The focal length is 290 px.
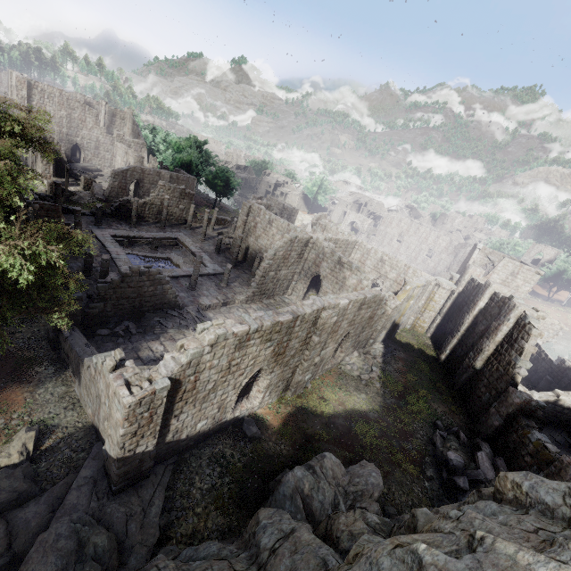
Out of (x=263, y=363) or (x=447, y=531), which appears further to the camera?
(x=263, y=363)

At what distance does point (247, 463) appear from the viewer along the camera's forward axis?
13.2 m

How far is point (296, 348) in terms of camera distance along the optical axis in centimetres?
1512

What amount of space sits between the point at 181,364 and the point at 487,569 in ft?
28.0

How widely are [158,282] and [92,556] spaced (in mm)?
13488

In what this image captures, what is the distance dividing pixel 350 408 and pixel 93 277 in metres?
21.1

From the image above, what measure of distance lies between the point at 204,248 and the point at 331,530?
30.5m

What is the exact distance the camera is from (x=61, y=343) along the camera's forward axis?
15.8m

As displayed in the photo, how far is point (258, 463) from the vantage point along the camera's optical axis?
1337 cm

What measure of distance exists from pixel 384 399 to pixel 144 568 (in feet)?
54.3

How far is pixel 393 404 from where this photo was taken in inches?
773

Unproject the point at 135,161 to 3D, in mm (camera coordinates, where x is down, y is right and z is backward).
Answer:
(-22492, -27167, -51594)

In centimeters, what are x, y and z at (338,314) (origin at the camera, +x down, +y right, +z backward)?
(170, 312, -1677)

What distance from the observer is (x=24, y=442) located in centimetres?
1112

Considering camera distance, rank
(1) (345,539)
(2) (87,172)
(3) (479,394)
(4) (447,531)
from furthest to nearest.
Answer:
(2) (87,172), (3) (479,394), (1) (345,539), (4) (447,531)

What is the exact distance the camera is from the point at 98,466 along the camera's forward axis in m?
11.0

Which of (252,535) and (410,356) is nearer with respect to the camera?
(252,535)

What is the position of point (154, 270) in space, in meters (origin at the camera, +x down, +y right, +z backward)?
(-0.93, -8.29, -18.11)

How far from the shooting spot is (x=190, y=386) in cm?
1046

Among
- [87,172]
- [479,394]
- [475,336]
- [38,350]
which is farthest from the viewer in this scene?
[87,172]

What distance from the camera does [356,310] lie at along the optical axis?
1861cm

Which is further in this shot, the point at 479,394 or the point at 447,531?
the point at 479,394

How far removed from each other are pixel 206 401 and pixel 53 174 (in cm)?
4606
